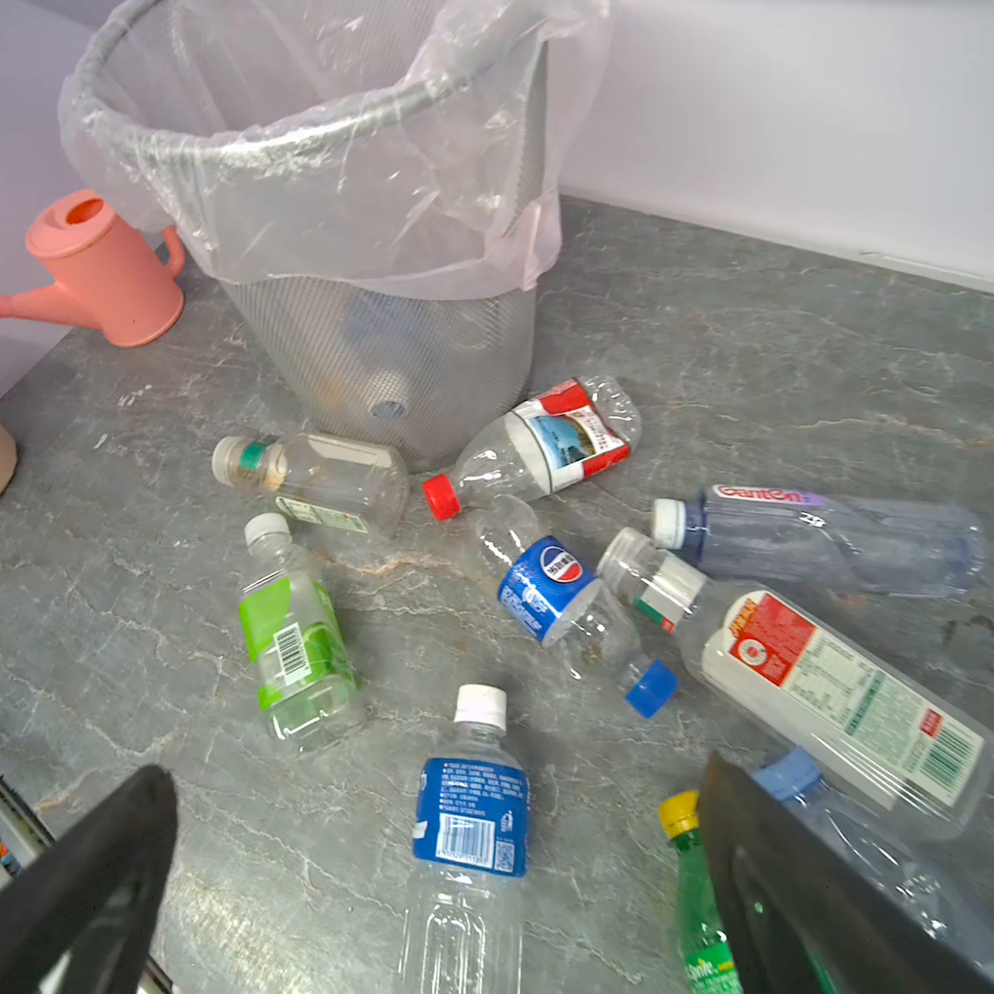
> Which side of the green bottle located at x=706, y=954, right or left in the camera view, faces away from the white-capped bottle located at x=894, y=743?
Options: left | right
left
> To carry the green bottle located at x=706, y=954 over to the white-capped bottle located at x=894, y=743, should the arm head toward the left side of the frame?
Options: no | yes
no
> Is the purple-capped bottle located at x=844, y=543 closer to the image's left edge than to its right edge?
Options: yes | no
no
